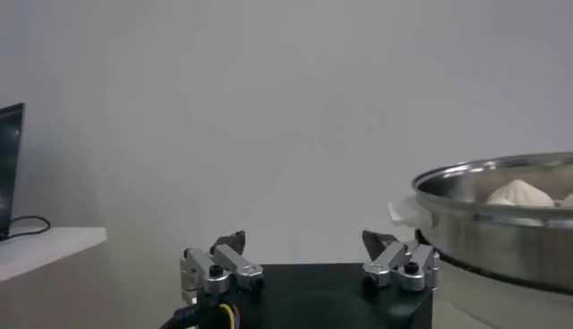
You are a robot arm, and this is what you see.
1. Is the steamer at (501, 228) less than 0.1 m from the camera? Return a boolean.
false
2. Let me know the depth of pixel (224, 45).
0.633 m
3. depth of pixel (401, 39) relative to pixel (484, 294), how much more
0.318 m
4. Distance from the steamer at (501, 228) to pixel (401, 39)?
0.470 m
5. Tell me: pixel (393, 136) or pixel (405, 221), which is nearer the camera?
pixel (405, 221)
